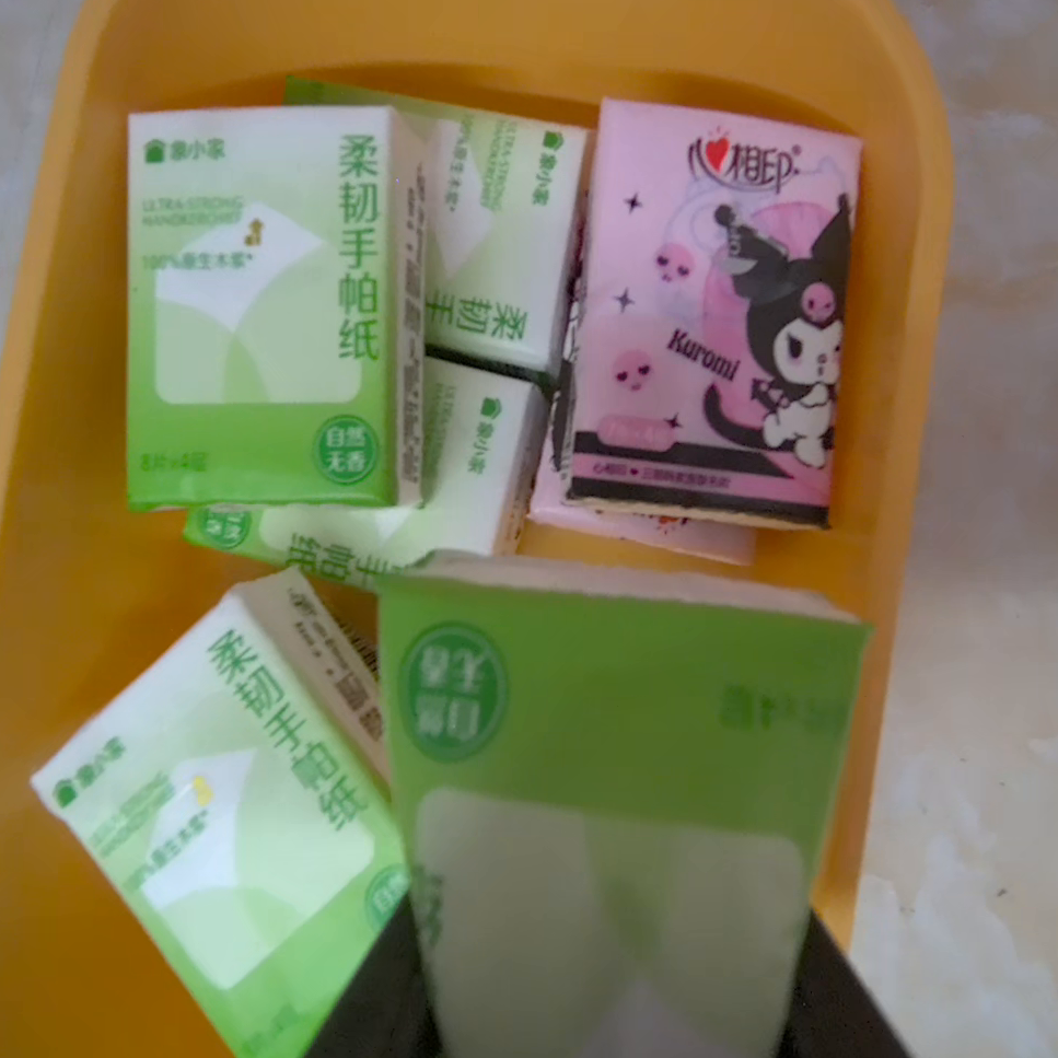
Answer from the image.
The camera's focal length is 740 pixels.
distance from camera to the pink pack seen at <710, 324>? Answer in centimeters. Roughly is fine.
14
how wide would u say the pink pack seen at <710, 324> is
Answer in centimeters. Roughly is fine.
5
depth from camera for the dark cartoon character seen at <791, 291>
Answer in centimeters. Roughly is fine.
15
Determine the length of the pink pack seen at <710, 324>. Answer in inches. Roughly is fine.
3
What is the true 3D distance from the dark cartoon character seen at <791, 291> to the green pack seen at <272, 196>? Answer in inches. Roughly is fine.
4
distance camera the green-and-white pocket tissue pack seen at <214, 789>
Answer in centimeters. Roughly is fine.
14
